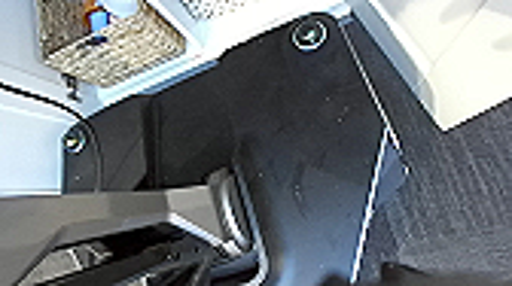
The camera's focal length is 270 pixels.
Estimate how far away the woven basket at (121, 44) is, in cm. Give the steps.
Actual span ≈ 36.7 cm
Endpoints: (41, 44), (184, 44)
Apparent span = 184 - 41 = 143 px
Distance = focal length × actual span / apparent span = 270 × 36.7 / 143 = 69.3 cm
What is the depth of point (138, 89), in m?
0.820
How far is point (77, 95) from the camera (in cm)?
77.6
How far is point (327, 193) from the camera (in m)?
0.394
